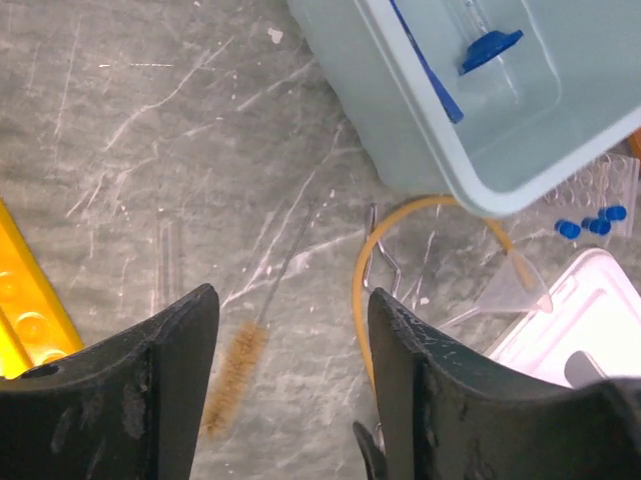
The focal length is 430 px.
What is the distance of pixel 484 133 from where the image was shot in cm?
38.4

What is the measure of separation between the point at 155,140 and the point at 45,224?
0.324 ft

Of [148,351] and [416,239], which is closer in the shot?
[148,351]

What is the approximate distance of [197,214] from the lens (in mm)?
333

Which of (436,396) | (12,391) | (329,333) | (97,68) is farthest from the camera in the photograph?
(329,333)

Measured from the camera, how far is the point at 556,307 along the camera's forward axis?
41.7 cm

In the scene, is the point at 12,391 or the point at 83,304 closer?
the point at 12,391

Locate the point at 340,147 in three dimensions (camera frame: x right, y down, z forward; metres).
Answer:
(0.016, -0.078, 0.365)

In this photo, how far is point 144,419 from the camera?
0.079 m

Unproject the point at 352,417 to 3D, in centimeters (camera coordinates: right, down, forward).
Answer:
(2.7, 15.4, 37.4)

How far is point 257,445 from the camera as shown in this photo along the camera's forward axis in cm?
35.1

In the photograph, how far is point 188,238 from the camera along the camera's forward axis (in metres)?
0.331

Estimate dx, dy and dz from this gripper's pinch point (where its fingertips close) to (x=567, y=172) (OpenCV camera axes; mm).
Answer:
(153, -58, 104)

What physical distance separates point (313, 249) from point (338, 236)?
24 millimetres

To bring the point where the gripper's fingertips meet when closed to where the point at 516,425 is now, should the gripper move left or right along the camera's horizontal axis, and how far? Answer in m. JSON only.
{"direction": "right", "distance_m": 0.031}

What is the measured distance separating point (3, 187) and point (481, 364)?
13.19 inches

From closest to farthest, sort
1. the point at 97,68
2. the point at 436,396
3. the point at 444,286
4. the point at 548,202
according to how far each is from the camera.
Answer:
the point at 436,396
the point at 97,68
the point at 444,286
the point at 548,202

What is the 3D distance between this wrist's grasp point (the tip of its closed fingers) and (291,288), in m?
0.209

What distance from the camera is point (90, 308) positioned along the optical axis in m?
0.313

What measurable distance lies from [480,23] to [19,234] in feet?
1.351

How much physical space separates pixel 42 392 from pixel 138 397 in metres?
0.027

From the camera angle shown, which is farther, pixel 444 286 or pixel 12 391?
pixel 444 286

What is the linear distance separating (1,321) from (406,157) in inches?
10.44

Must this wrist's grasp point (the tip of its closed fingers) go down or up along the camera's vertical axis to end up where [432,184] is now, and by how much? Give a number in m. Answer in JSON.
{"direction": "up", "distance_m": 0.057}

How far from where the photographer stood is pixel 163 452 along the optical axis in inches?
3.51

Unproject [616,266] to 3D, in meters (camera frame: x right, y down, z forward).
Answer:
(0.295, 0.026, 0.434)

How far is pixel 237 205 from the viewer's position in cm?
34.2
